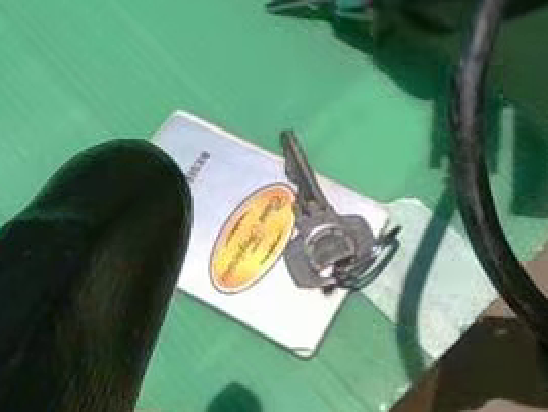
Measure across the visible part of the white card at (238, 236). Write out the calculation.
True size ≈ 4.9 cm
Endpoints: (202, 301), (282, 159)
Size in the image = √((282 − 202)² + (301 − 159)²) = 163 px
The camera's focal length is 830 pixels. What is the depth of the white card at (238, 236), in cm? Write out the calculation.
Depth = focal length × true size / size in the image = 830 × 4.9 / 163 = 25.0 cm
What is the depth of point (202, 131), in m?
0.27
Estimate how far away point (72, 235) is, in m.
0.07
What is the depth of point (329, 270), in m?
0.24
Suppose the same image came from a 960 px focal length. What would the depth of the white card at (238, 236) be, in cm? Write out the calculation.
Depth = focal length × true size / size in the image = 960 × 4.9 / 163 = 28.9 cm
